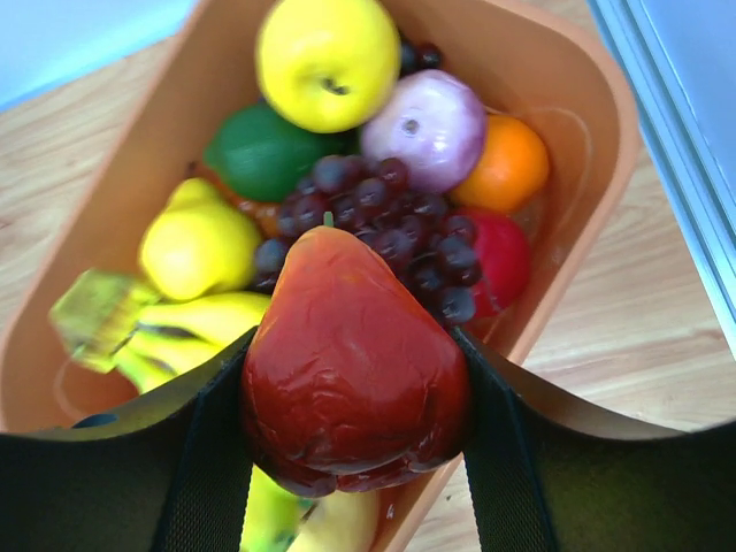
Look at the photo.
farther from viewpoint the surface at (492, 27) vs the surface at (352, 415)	the surface at (492, 27)
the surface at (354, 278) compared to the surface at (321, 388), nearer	the surface at (321, 388)
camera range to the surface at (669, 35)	0.376 m
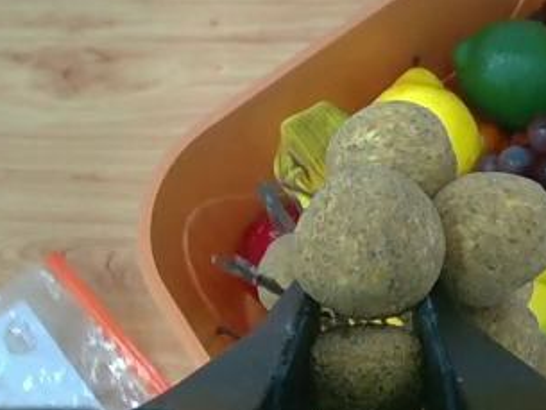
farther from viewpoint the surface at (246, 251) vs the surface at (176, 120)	the surface at (176, 120)
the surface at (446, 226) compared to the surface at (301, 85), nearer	the surface at (446, 226)
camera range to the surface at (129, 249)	0.574 m
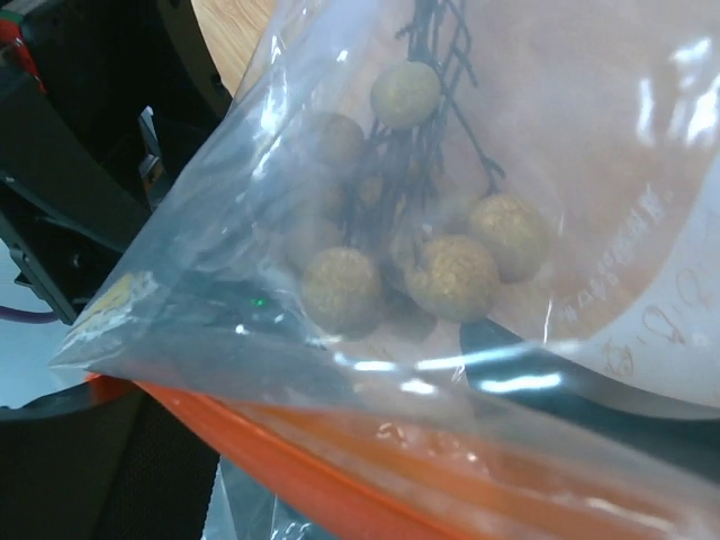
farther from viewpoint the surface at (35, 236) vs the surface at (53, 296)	the surface at (53, 296)
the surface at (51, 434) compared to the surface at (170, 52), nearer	the surface at (51, 434)
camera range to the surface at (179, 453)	0.094 m
